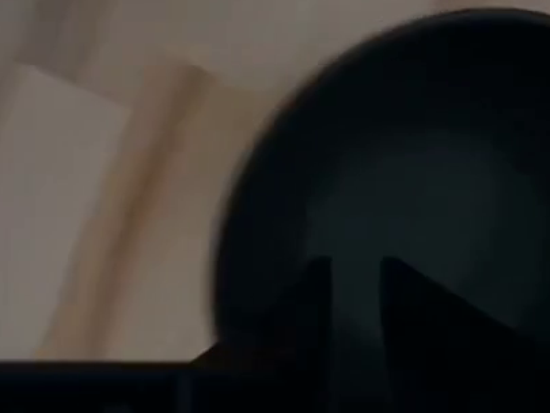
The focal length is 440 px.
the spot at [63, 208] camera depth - 18.0 centimeters
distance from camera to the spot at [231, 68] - 17.3 centimeters
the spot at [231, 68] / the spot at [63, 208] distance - 8.5 centimeters
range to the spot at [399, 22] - 17.4 centimeters
